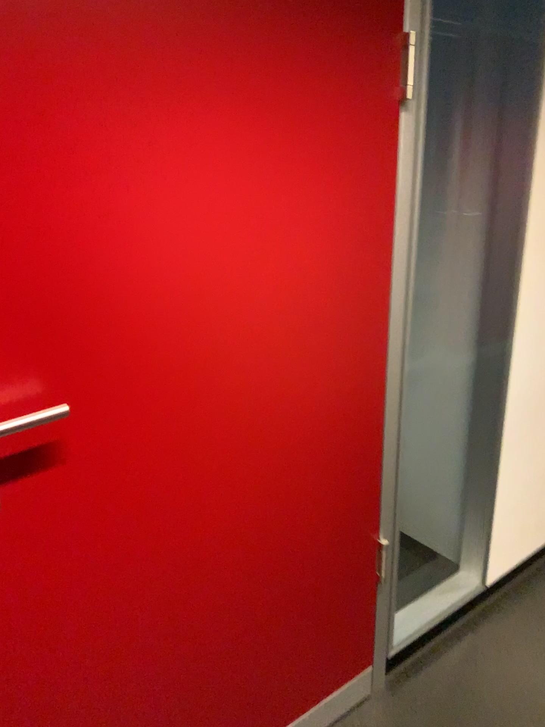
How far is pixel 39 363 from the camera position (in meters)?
0.88

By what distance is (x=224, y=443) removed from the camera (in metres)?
1.14

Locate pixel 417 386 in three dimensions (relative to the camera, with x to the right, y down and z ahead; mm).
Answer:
(500, 105, 2076)

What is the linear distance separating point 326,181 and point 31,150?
1.77 ft

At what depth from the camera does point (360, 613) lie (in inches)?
61.5

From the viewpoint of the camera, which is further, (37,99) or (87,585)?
(87,585)

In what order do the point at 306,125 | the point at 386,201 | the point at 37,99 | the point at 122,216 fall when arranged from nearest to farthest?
1. the point at 37,99
2. the point at 122,216
3. the point at 306,125
4. the point at 386,201

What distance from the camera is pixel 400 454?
85.0 inches

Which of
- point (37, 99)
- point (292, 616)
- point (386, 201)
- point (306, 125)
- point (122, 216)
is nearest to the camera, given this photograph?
point (37, 99)

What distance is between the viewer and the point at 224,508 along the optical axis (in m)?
1.17

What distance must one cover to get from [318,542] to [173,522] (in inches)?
16.3

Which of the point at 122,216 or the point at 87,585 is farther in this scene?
the point at 87,585

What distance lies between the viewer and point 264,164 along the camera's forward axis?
1.04m

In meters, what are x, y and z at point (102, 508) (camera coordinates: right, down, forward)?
(-0.28, 0.25, 1.00)

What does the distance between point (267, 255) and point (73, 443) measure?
1.51 feet

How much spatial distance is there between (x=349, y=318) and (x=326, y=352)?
89mm

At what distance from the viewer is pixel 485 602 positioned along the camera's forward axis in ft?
6.50

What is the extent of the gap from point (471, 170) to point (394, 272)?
618 mm

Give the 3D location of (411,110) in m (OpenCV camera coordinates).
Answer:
(0.29, -0.50, 1.23)

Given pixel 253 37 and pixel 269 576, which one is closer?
pixel 253 37

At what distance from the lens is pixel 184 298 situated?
1.01m

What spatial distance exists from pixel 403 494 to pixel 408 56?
151cm

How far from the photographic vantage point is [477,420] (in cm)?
185
